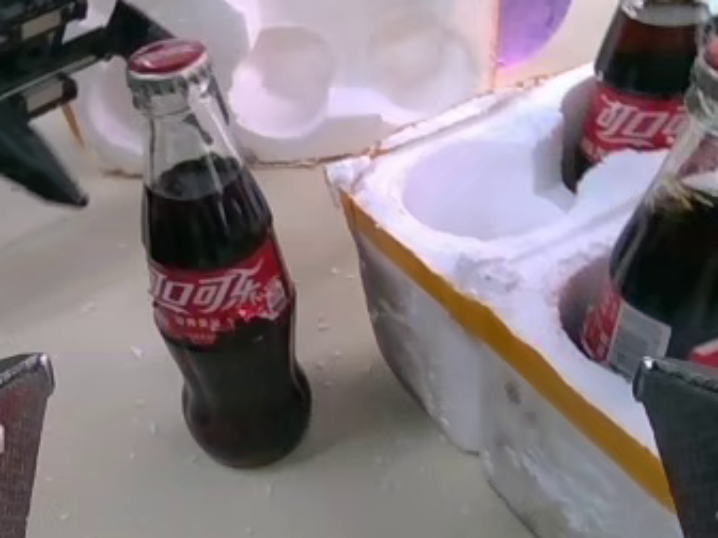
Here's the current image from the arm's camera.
Relative to the camera, the surface at column 65, row 173 sits at a depth of thirty-three centimetres.
The 3D distance between the surface at column 174, row 73 and the surface at column 381, row 438 comes to nineteen centimetres.
Of the surface at column 174, row 73 and the surface at column 473, row 171, the one farther from the camera is the surface at column 473, row 171.
The surface at column 381, row 438 is more remote from the camera than the surface at column 612, row 383 by twelve centimetres.
The distance between the lens and the surface at column 524, row 156 is thirty-eight centimetres.
The estimated depth of the surface at column 255, row 287 from the camera is thirty-one centimetres.
